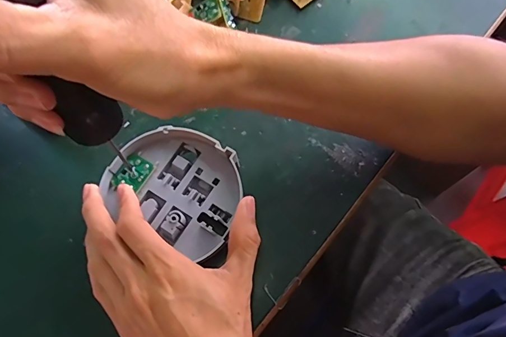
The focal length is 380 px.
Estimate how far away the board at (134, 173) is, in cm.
29.1
